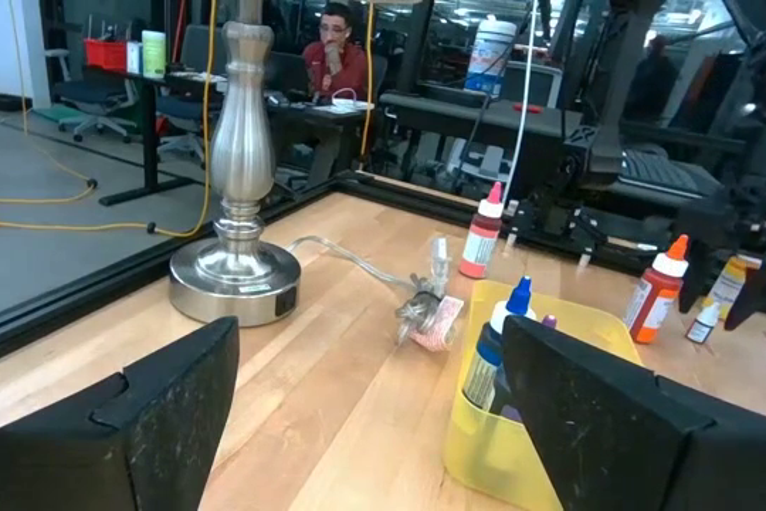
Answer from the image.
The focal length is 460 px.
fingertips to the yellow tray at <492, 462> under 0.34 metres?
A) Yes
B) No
A)
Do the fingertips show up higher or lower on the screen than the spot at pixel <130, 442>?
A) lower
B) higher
B)
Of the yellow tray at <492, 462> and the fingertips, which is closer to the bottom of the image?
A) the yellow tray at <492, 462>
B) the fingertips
A)
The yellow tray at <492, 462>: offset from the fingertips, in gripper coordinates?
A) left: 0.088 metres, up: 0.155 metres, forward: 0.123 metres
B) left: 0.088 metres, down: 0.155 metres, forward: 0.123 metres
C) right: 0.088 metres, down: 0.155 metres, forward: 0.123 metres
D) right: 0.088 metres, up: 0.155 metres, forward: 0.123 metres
C)
